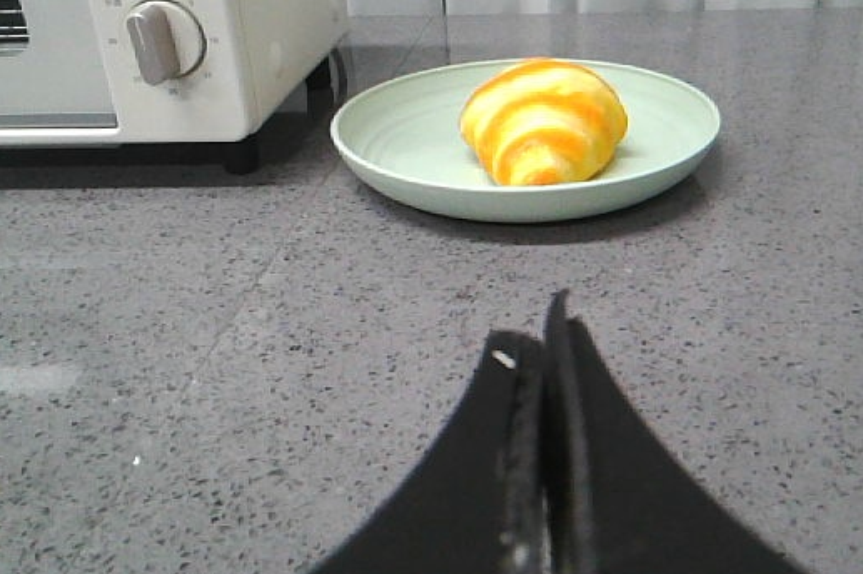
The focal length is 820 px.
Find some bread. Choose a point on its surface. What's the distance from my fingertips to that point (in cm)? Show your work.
Where the fingertips would meet: pixel (545, 391), depth ≈ 11.7 cm
Bread: pixel (546, 122), depth ≈ 37.8 cm
Forward = object depth - fingertip depth = 37.8 - 11.7 = 26.1 cm
Right of the fingertips ≈ 0.7 cm
Down from the fingertips ≈ -5.2 cm
Straight-line distance = √(forward² + right² + down²) = √(26.1² + 0.7² + (-5.2)²) = 26.6 cm
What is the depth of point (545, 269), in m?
0.331
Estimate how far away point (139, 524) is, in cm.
21.7
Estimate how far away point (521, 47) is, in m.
0.649
